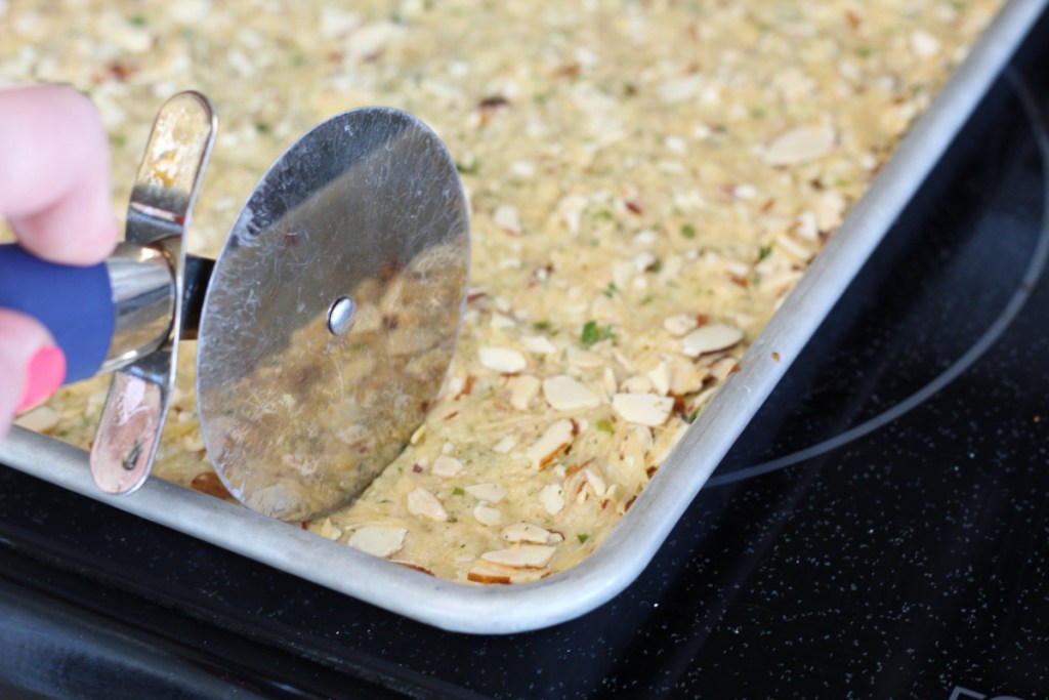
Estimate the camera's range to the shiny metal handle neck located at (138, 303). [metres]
Roughly 0.312 m.
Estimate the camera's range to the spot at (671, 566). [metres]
Roughly 0.365 m.
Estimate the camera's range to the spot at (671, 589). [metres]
Roughly 0.361 m.
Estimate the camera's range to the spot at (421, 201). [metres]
Roughly 0.355 m.
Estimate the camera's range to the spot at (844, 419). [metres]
Roughly 0.400 m.
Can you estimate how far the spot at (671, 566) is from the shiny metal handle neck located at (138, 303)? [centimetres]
I get 11.9 cm.
